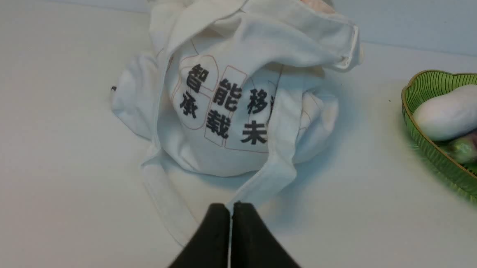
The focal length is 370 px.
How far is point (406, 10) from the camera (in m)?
0.567
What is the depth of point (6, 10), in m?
0.478
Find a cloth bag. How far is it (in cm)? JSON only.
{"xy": [223, 96], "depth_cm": 25.3}
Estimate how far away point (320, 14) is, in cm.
28.4
